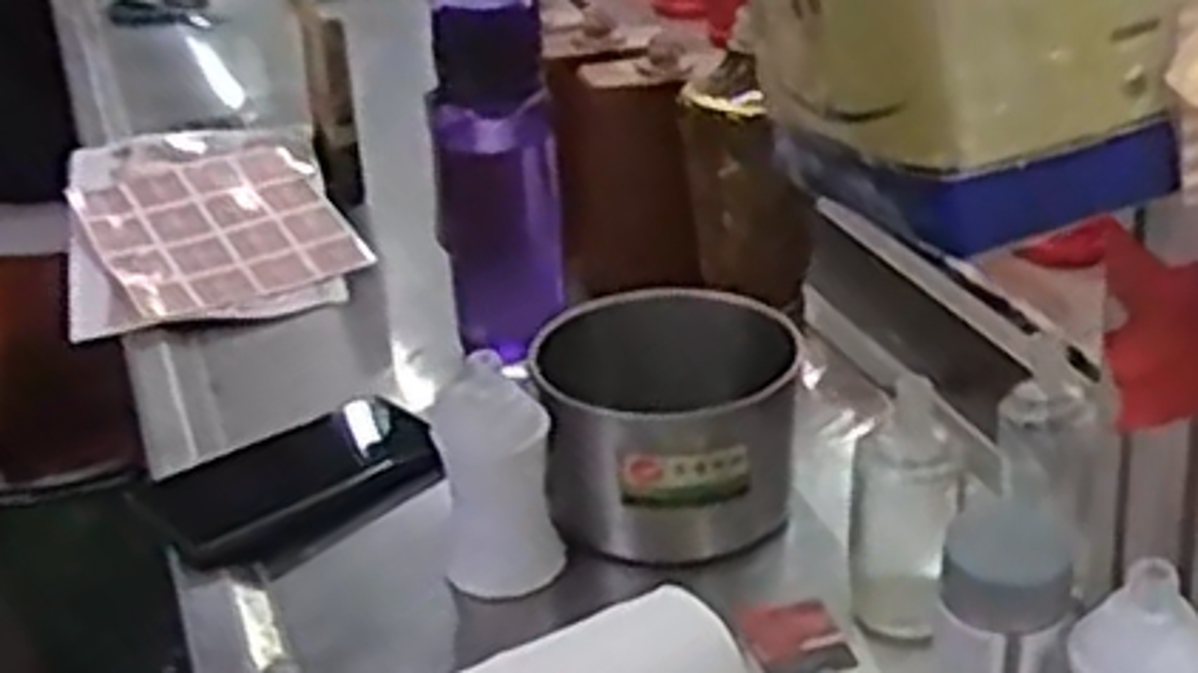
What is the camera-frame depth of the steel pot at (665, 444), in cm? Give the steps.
Edge pixels: (665, 289), (665, 568)
Real span parallel to the image plane ~ 14.7 cm
Apparent span = 568 - 289 = 279 px
Focal length ~ 1610 px
Distance from the camera = focal length * real span / apparent span = 1610 * 14.7 / 279 = 84.8 cm
